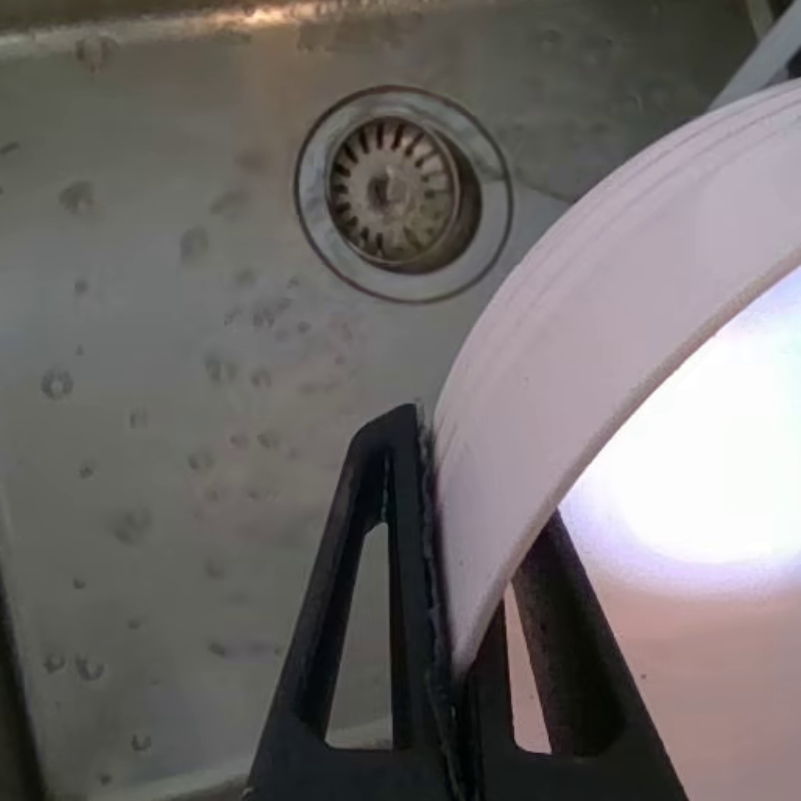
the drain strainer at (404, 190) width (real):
0.115 m
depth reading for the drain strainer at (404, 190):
0.532 m
